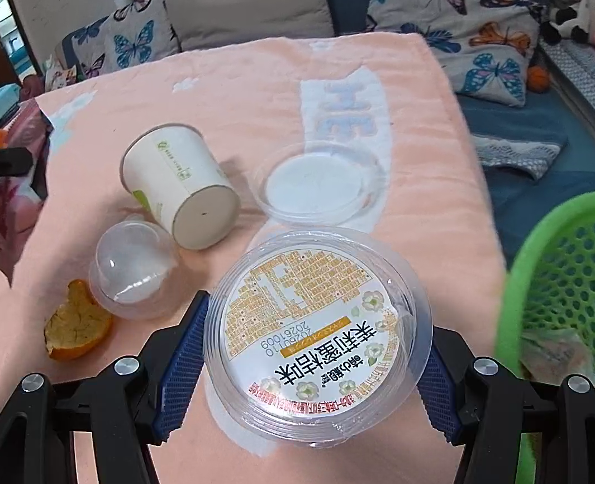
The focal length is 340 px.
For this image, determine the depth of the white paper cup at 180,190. Approx. 20.2cm
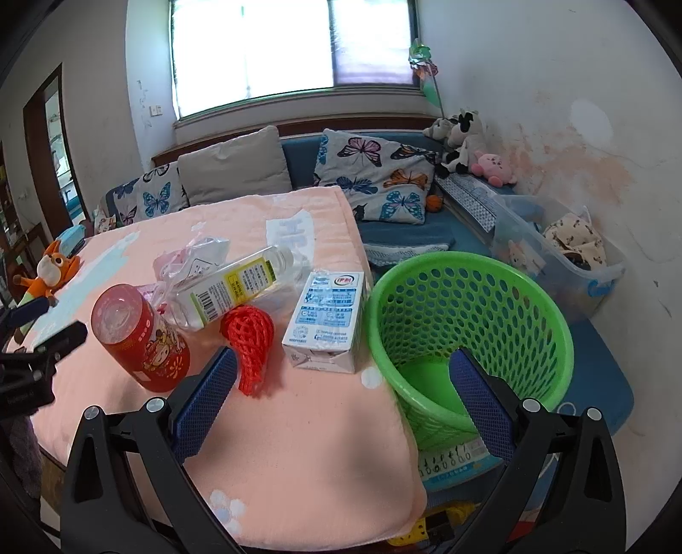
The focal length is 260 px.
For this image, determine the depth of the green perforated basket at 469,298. Approx. 38.1cm
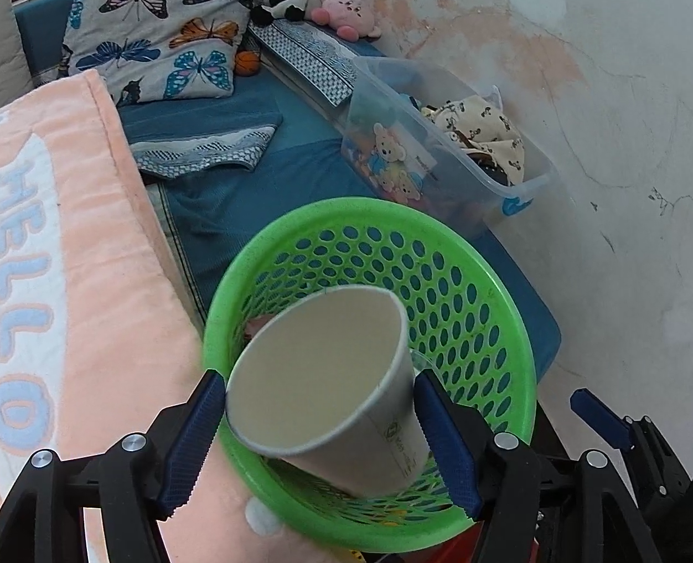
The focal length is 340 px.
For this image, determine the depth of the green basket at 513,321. Approx. 28.4cm
